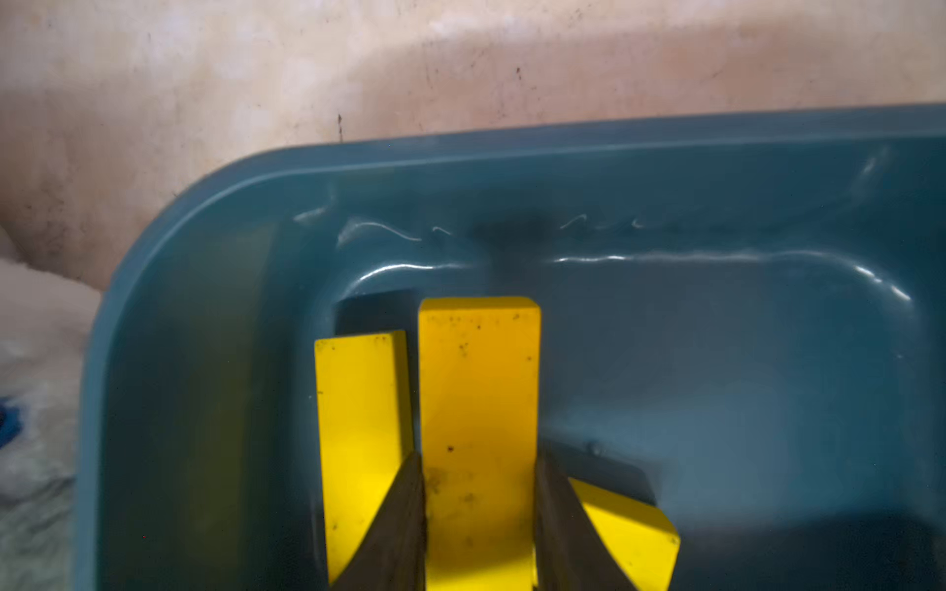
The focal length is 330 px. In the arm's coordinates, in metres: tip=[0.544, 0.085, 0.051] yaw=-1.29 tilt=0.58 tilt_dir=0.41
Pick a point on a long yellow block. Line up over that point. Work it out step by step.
Long yellow block: pixel (479, 377)
Going straight down, the gripper lands at: (478, 479)
Offset right in the picture ≈ 0.002 m
Offset up in the picture ≈ 0.029 m
Picture right, in the arm's axes = (cos(yaw), sin(yaw)) = (cos(-1.29), sin(-1.29)) = (0.277, -0.961)
Picture up, in the arm's axes = (-sin(yaw), cos(yaw)) = (0.961, 0.277)
Move = offset right × picture right + offset up × picture up = 0.002 × (0.277, -0.961) + 0.029 × (0.961, 0.277) = (0.028, 0.006) m
Target = tip + move = (0.544, 0.085) + (0.028, 0.006) = (0.572, 0.091) m
Length of the move = √(0.028² + 0.006²) = 0.029 m
Lined up to begin with (within 0.02 m)? 0.029 ≥ 0.02, so no
